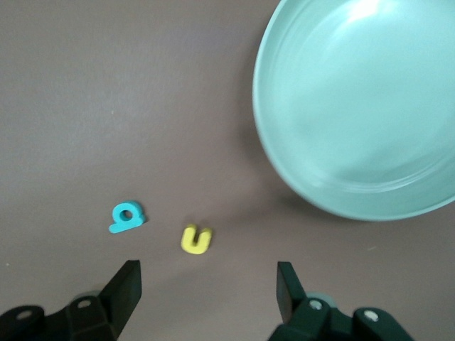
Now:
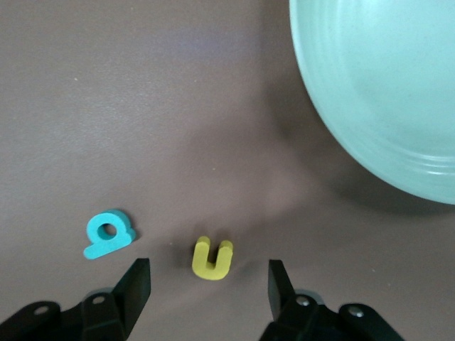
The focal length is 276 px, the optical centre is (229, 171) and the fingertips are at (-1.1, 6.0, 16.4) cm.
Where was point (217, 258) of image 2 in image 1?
[199, 239]
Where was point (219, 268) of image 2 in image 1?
[200, 246]
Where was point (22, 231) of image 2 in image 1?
[66, 211]
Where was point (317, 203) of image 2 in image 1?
[269, 207]
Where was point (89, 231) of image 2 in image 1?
[113, 214]
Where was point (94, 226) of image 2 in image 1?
[117, 211]
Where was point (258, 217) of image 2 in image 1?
[229, 214]
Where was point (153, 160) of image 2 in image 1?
[160, 169]
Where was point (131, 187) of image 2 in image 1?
[144, 186]
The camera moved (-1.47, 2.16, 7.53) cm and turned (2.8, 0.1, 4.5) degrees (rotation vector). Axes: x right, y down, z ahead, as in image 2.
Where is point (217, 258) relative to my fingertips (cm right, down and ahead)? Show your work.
Match in image 1: (199, 239)
Lens distortion: small
With the camera's turn undone = (199, 239) rotated by (-2.8, -0.1, -4.5) degrees = (204, 256)
Disparity in x = 204 - 217 = -13 px
Pixels from centre = 204 - 229 = -25 px
Depth = (focal length · move right - pixels from centre · move ahead) / disparity = (276 · (-1.47) - (-25) · 7.53) / (-13) = (-405.72 - (-188.25)) / (-13) = -217.47 / (-13) = 16.7 cm
Right of the camera = (x - centre x) · depth / focal length = (217 - 229) · 16.7 / 276 = -0.7 cm
Down from the camera = (y - centre y) · depth / focal length = (258 - 171) · 16.7 / 276 = 5.3 cm
From the fingertips = (right, down, depth) - fingertips = (-0.7, 5.3, 16.7) - (-1.1, 6.0, 16.4) = (0.4, -0.7, 0.3) cm
Would the fingertips close on that exact spot? yes
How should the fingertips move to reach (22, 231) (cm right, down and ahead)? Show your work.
Match in image 1: (66, 211)
Lens distortion: small
With the camera's turn undone = (66, 211) rotated by (-2.8, -0.1, -4.5) degrees = (68, 238)
Disparity in x = 68 - 22 = 46 px
Pixels from centre = 68 - 229 = -161 px
Depth = (focal length · move right - pixels from centre · move ahead) / disparity = (276 · (-1.47) - (-161) · 7.53) / 46 = (-405.72 - (-1212.33)) / 46 = 806.61 / 46 = 17.5 cm
Right of the camera ≈ -13.3 cm
Down from the camera ≈ 3.9 cm
From the fingertips = (right, down, depth) - fingertips = (-13.3, 3.9, 17.5) - (-1.1, 6.0, 16.4) = (-12.2, -2.1, 1.1) cm
Would the fingertips close on that exact spot? no
